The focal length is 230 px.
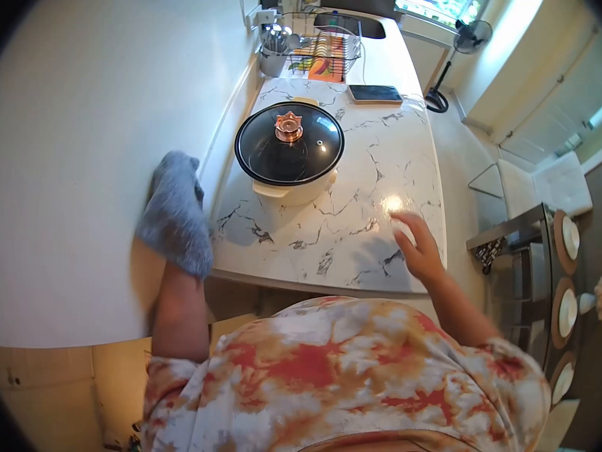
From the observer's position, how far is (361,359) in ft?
0.656

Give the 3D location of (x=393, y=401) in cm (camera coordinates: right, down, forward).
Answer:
(7.7, 15.1, 14.4)

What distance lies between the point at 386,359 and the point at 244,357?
0.492ft

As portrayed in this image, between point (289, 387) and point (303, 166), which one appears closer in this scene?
point (289, 387)

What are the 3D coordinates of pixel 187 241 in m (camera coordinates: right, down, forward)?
(-0.163, 0.022, 0.305)

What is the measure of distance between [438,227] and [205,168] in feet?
1.802

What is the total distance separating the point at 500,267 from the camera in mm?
1328

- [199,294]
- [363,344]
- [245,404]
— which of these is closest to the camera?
[245,404]

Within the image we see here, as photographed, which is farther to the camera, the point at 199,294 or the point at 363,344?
the point at 199,294

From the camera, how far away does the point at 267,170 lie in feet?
1.500

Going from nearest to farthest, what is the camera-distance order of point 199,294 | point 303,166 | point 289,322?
point 289,322 → point 199,294 → point 303,166

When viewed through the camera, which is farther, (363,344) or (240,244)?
(240,244)

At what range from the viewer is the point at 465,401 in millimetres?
116

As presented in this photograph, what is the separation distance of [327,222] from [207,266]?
0.260m

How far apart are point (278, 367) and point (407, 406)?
0.132 m

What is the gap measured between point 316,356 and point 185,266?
0.728 feet

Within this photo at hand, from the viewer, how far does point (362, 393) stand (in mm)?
161

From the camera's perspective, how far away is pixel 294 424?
0.454 ft

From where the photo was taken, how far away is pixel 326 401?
0.523ft

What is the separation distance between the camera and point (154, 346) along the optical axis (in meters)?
0.278

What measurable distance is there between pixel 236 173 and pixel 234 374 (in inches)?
16.71

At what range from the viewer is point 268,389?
177 mm

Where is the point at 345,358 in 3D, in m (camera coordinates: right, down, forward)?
(0.043, 0.133, 0.202)
